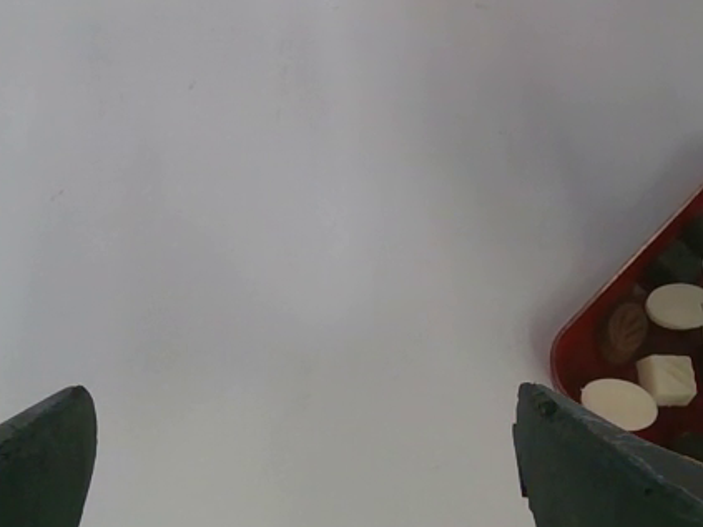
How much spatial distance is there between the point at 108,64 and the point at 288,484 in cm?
29.9

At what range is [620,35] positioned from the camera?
0.532 m

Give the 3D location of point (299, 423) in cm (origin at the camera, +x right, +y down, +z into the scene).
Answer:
(-2.8, 8.7, 38.1)

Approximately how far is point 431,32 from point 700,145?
7.74 inches

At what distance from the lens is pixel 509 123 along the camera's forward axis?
0.485m

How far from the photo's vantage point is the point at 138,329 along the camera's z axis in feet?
1.293

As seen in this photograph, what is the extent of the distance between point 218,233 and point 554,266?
0.669 ft

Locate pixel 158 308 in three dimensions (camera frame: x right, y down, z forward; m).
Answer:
(-0.110, 0.026, 0.401)

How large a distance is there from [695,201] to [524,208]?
0.108m

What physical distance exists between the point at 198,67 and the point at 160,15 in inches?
2.05

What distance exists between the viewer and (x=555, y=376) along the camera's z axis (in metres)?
0.396

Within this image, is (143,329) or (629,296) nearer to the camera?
(143,329)

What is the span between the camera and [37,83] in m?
0.461

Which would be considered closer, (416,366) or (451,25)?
(416,366)

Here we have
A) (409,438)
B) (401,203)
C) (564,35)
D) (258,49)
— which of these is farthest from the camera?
(564,35)

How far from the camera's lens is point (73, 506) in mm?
129

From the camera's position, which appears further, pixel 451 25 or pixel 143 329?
pixel 451 25

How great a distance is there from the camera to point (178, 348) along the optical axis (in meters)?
0.392

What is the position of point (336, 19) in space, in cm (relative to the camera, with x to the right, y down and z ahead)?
(-1.2, -16.9, 51.0)

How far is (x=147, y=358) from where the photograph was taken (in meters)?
0.387

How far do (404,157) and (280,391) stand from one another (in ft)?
0.569

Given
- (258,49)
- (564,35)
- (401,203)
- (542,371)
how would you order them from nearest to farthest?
(542,371), (401,203), (258,49), (564,35)

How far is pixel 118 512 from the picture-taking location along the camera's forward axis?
0.350 meters
